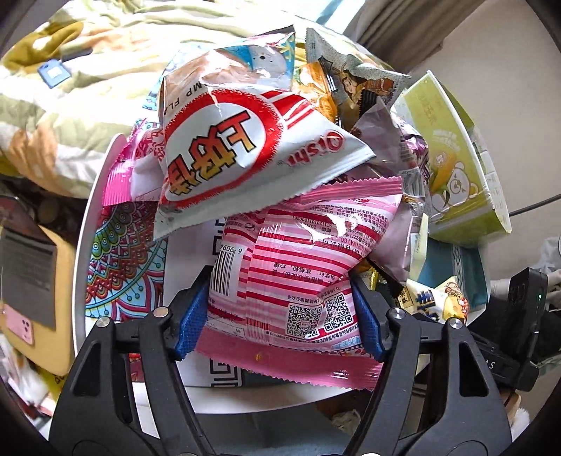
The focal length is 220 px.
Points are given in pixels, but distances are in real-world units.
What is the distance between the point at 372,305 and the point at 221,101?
111 mm

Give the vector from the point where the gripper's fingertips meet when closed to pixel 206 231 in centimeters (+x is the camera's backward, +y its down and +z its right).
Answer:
(-3.6, -2.2, -5.9)

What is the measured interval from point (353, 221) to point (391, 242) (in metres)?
0.04

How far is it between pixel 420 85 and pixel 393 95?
28.5 centimetres

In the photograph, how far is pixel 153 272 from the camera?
140mm

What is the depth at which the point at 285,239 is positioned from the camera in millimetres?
94

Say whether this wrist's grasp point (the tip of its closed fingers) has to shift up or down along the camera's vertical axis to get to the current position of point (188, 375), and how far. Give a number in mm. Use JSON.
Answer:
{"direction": "down", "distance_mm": 89}

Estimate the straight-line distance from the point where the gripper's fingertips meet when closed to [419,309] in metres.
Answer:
0.16

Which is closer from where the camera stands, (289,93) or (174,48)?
(289,93)

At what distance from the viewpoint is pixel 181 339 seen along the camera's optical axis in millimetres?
63

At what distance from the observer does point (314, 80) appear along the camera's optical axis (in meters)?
0.16

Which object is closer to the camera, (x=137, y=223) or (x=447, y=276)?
(x=137, y=223)

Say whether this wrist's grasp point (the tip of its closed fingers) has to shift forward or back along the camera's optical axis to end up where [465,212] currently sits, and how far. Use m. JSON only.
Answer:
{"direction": "forward", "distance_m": 0.091}

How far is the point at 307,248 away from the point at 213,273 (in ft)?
0.15

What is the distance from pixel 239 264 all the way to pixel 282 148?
5.5cm

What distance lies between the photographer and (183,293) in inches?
3.38

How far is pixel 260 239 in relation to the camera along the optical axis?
0.318 feet

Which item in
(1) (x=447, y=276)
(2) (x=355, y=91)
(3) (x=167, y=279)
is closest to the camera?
(3) (x=167, y=279)

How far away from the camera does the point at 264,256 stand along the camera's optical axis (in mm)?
93

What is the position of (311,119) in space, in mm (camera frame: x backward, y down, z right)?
(-93, -45, 14)

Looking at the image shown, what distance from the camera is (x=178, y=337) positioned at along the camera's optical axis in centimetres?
6.2

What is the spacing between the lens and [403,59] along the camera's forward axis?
3.329 feet

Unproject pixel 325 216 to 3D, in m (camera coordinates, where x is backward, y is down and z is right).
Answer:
(-0.096, 0.000, 0.020)

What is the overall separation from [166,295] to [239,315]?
0.273ft

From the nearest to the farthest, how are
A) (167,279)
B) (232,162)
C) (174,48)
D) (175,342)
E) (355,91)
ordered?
(175,342) < (232,162) < (167,279) < (355,91) < (174,48)

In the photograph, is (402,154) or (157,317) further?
(402,154)

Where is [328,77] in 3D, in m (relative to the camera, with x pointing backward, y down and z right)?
(-0.169, -0.130, 0.045)
